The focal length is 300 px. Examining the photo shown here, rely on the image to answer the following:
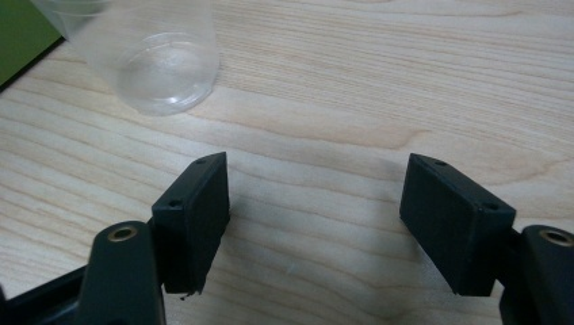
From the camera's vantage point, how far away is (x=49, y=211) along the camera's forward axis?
4.17 inches

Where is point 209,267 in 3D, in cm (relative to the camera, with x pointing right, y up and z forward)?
(-2.0, -2.7, 7.4)

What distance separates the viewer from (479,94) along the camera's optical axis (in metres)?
0.133

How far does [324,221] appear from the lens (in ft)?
0.342

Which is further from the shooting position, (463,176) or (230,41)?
(230,41)

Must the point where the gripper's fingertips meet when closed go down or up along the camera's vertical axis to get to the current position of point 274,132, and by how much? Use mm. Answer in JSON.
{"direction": "up", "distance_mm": 19}

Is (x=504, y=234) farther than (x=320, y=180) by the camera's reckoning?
No

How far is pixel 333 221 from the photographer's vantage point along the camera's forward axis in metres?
0.104

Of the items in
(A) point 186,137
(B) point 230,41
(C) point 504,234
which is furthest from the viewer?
(B) point 230,41

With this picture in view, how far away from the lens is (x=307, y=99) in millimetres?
132

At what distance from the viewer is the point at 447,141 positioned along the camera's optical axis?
0.121 m

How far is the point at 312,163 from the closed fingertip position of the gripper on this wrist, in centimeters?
0.7

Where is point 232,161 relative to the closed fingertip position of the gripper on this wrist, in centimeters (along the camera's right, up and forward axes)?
(-3.0, 0.7, 0.4)

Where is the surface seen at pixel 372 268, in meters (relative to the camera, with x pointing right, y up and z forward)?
(0.028, -0.035, 0.096)

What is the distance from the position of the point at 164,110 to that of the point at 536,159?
15.3cm

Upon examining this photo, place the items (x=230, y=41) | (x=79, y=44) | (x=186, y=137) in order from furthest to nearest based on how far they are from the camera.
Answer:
1. (x=230, y=41)
2. (x=186, y=137)
3. (x=79, y=44)

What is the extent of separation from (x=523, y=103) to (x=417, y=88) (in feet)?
0.152

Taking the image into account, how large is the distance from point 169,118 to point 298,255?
0.259 feet

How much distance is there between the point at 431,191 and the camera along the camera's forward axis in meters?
0.078

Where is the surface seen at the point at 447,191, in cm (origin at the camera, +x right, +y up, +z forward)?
(3.9, -0.7, 7.1)

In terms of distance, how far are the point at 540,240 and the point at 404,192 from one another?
0.133 ft

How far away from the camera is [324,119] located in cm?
12.6

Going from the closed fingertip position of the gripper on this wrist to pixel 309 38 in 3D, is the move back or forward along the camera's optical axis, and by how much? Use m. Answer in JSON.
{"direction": "forward", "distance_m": 0.040}

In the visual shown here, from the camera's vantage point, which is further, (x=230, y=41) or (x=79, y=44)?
(x=230, y=41)

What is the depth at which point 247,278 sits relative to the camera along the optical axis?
0.095 meters

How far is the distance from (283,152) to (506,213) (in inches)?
2.97

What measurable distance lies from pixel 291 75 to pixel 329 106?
0.082 ft
